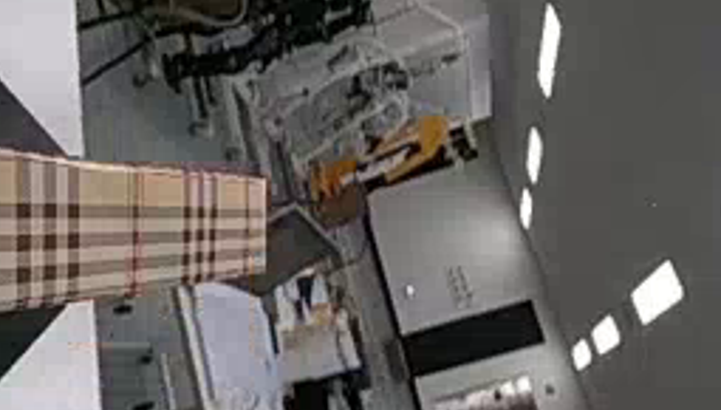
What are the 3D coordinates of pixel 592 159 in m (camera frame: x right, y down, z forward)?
(2.081, -0.403, 5.731)

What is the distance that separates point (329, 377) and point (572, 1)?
438.8cm

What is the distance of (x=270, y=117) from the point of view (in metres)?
5.00

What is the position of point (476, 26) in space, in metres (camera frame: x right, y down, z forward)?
(1.302, -2.026, 7.182)

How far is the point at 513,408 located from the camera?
9711 mm

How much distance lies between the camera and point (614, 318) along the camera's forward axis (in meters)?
6.49

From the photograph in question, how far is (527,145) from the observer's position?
819.1cm

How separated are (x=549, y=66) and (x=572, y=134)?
2.244ft

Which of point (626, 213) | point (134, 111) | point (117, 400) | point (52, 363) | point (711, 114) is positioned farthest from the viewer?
point (626, 213)

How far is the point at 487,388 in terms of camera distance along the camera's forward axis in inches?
389.04

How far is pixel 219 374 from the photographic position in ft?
3.54

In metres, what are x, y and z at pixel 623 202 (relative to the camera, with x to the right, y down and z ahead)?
(2.168, -0.017, 5.260)

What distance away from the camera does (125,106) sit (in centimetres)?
276.4

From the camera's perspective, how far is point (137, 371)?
2.11 m

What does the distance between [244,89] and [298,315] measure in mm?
3292

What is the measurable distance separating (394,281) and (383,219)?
3.753 ft

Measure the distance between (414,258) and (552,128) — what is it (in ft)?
14.79

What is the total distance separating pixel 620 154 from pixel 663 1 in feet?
5.39

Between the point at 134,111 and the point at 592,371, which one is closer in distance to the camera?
the point at 134,111

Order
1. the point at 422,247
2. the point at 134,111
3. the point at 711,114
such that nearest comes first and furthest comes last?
the point at 134,111, the point at 711,114, the point at 422,247

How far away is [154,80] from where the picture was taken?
316.8 centimetres

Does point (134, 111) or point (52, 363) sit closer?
point (52, 363)

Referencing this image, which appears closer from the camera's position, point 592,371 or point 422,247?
point 592,371
